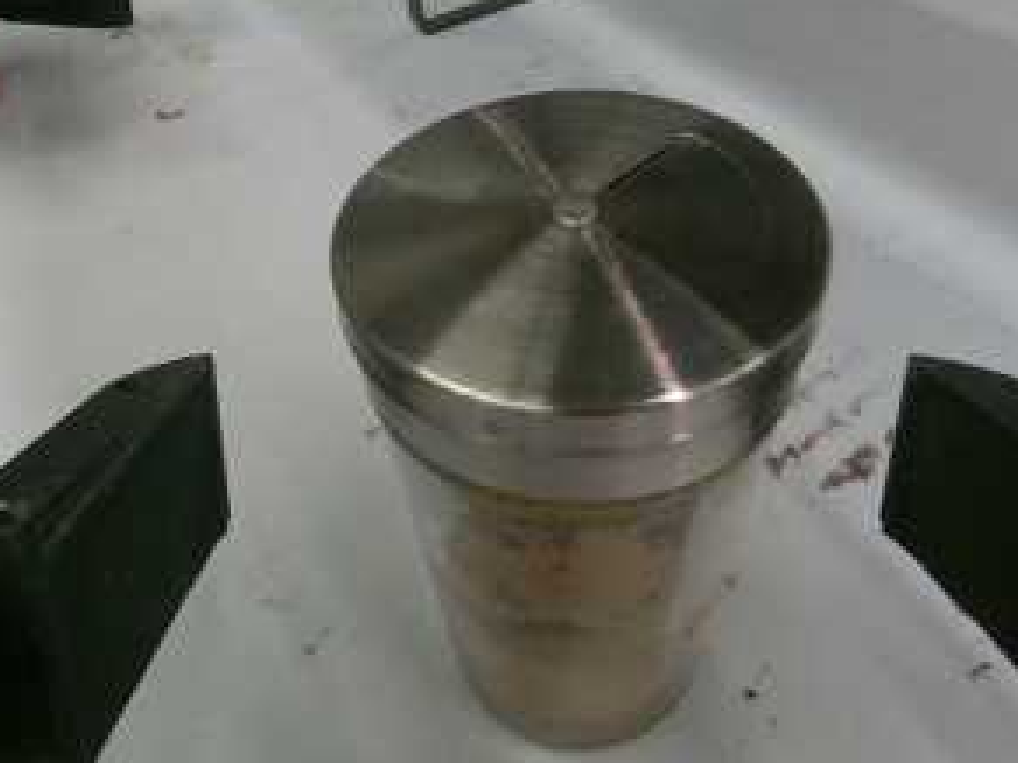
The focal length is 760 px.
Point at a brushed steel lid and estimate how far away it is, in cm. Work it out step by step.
Position in the image: (582, 232)
Endpoints: (341, 295), (820, 295)
Apparent size = 820 - 341 = 479 px
True size ≈ 4.3 cm
Distance from the camera = focal length * true size / apparent size = 760 * 4.3 / 479 = 6.8 cm
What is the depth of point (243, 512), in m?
0.174
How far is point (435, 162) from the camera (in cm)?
8.5
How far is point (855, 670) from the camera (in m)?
0.138
